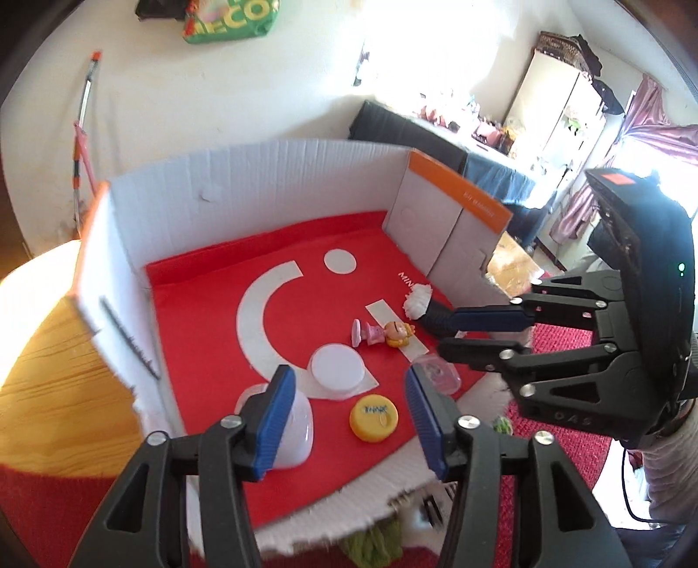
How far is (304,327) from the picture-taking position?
0.679ft

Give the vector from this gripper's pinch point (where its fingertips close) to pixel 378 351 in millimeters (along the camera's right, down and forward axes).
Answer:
(23, 3, 76)

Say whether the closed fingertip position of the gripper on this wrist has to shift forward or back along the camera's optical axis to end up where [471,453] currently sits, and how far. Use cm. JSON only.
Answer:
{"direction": "back", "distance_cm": 7.0}

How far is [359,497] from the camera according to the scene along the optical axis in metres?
0.12

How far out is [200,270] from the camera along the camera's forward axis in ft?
0.67

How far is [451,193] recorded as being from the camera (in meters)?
0.22

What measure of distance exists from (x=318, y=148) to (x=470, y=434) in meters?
0.22

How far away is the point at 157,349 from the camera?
158mm

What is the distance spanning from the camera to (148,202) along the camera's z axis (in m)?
0.14

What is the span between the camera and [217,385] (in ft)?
0.52

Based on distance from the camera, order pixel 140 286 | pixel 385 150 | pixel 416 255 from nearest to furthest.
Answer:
pixel 140 286, pixel 385 150, pixel 416 255

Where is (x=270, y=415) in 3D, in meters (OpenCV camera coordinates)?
(-0.026, 0.037, 0.081)

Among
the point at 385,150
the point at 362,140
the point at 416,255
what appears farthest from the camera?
the point at 362,140

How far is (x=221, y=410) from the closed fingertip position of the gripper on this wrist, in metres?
0.09

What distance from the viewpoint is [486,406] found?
0.15 m

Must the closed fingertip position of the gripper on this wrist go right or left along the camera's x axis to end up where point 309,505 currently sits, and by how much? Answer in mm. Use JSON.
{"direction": "left", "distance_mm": 23}

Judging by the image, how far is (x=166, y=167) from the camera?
13.3 cm

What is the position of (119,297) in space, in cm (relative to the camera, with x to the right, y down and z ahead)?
(-13.3, -0.4, 11.3)

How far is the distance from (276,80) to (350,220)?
1.03 meters

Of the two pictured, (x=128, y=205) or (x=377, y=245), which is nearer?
(x=128, y=205)

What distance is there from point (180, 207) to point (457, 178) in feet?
0.76

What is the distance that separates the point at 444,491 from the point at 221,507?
0.461 feet

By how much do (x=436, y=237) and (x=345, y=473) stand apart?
0.23 m

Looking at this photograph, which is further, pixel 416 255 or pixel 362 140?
pixel 362 140

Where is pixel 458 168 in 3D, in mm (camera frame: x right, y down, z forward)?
(364, -452, 762)

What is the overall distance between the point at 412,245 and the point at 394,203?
54 millimetres

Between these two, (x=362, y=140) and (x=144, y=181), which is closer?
(x=144, y=181)
